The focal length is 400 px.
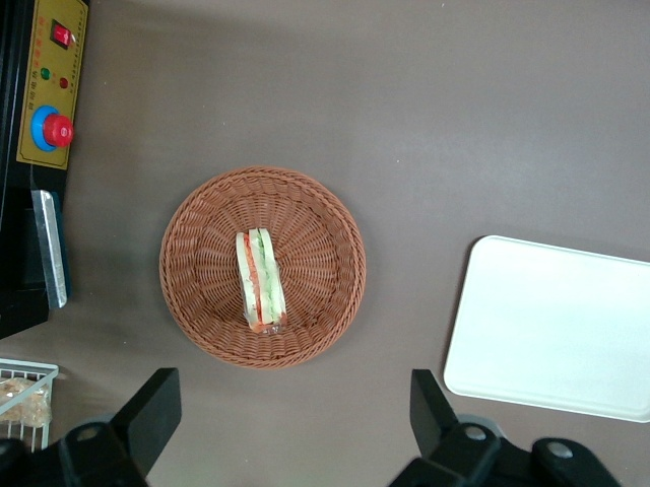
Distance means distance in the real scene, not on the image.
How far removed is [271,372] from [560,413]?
0.482 meters

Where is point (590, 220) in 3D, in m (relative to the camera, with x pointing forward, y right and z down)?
(0.613, 0.412, -0.044)

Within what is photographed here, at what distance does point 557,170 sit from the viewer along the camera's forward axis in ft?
1.978

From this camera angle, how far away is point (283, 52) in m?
0.572

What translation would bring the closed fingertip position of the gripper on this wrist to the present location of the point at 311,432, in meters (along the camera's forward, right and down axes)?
(0.481, -0.015, 0.250)

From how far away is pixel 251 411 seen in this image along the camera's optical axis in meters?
0.637

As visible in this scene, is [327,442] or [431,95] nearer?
[431,95]

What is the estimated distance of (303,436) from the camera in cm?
64.4

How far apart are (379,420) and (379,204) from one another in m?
0.353

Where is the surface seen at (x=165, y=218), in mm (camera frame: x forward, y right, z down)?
(596, -247, -46)

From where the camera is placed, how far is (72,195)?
0.589m

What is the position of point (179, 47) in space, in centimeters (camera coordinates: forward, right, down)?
(56.8, -21.6, -29.3)

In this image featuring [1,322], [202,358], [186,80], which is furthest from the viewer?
[202,358]

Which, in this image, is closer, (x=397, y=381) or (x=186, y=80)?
(x=186, y=80)

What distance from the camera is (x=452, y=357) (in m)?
0.631

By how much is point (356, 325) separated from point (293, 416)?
185mm

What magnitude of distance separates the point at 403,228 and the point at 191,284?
13.09 inches

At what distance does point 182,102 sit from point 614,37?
646mm

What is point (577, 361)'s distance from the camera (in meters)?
0.638

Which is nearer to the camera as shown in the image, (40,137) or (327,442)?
(40,137)

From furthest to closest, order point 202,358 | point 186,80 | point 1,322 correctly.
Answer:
1. point 202,358
2. point 186,80
3. point 1,322

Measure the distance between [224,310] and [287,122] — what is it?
30.1 cm

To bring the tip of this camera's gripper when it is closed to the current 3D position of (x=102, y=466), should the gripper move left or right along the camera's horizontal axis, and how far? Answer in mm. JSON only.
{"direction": "left", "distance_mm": 39}

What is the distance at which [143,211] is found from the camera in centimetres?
59.4

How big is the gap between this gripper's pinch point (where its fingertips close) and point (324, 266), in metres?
0.435

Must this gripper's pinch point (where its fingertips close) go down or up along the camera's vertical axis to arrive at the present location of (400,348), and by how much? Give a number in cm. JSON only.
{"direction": "down", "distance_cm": 10.8}

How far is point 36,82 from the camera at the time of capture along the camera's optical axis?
47.7 centimetres
